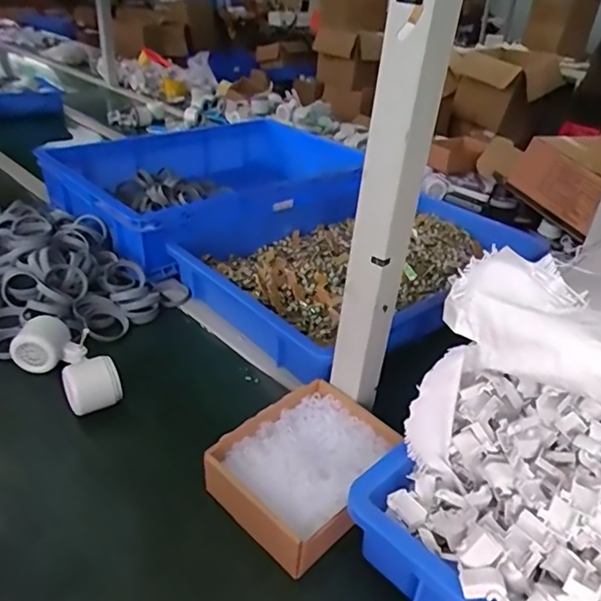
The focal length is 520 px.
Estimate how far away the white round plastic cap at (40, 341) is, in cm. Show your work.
Endpoints: (59, 319), (21, 368)
Physical size: about 7.9 cm
Apparent size = sqrt((59 - 21)^2 + (368 - 319)^2) = 62 px
Depth = focal length * physical size / apparent size = 520 * 7.9 / 62 = 66.3 cm
